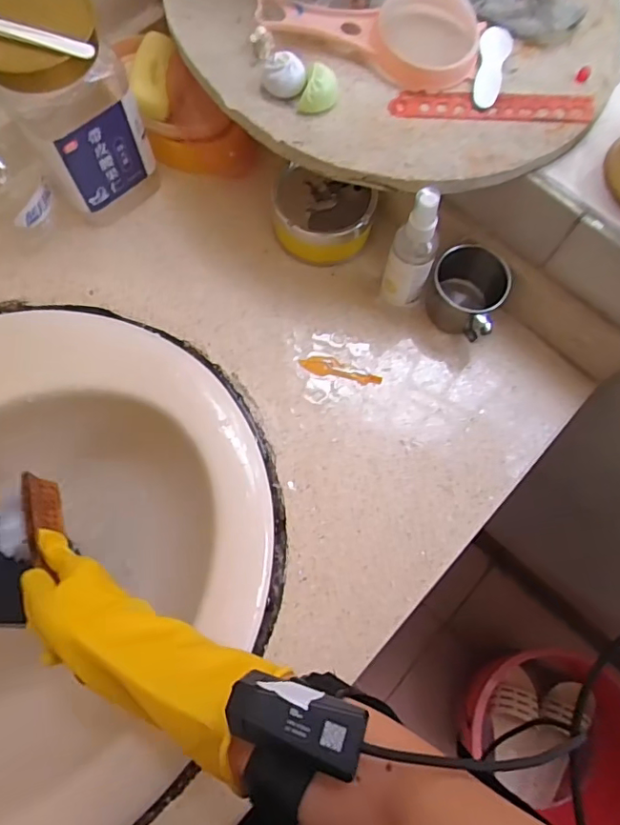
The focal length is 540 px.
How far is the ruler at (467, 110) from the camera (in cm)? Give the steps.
Edges: (388, 105), (594, 110)
Real span ≈ 16.2 cm
Apparent span = √((594 − 388)² + (110 − 105)²) = 206 px
Depth = focal length × real span ÷ apparent span = 540 × 16.2 ÷ 206 = 42.5 cm
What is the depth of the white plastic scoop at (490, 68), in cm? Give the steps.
Edges: (499, 27), (483, 110)
Real span ≈ 6.8 cm
Apparent span = √((499 − 483)² + (110 − 27)²) = 85 px
Depth = focal length × real span ÷ apparent span = 540 × 6.8 ÷ 85 = 43.2 cm
